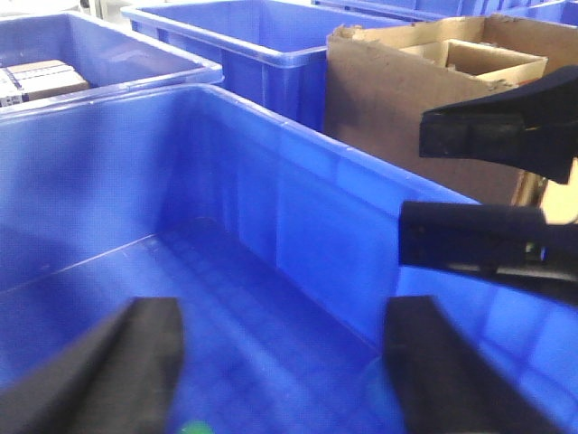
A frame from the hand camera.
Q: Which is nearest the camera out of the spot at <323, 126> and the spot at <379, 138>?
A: spot at <379, 138>
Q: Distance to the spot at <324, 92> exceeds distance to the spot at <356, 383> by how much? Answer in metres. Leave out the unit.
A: 0.287
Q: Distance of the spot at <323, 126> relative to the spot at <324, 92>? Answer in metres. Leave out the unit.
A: 0.048
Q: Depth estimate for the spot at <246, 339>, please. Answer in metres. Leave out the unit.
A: 0.380
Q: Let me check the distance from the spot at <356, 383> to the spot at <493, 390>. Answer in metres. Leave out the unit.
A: 0.298
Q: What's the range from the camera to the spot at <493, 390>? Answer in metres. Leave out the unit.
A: 0.075
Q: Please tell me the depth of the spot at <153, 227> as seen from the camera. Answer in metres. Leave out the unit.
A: 0.495
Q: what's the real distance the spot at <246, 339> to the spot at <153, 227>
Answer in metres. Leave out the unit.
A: 0.183
